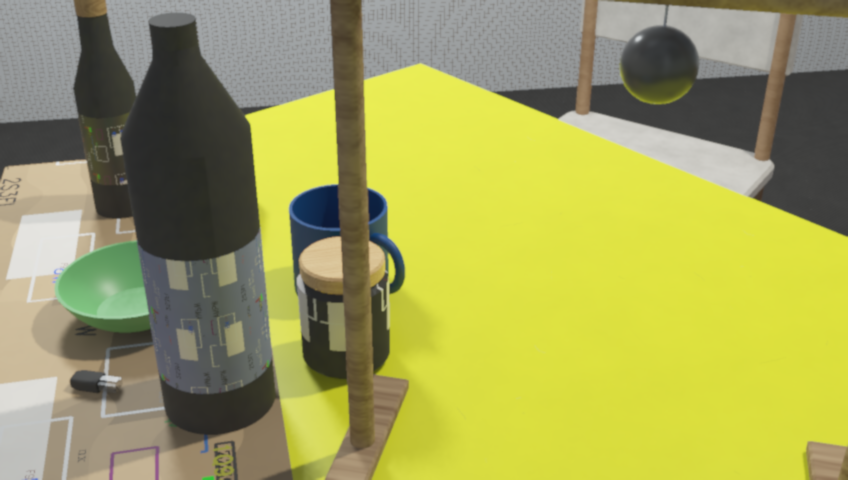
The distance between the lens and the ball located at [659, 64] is 0.530 m.
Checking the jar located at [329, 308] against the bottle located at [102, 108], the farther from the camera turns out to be the bottle.
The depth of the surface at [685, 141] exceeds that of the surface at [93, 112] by 0.964 m.
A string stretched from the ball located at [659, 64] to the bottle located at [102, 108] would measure 0.646 m.
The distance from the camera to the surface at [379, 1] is 3.203 m.
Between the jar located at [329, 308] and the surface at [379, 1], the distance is 2.555 m.
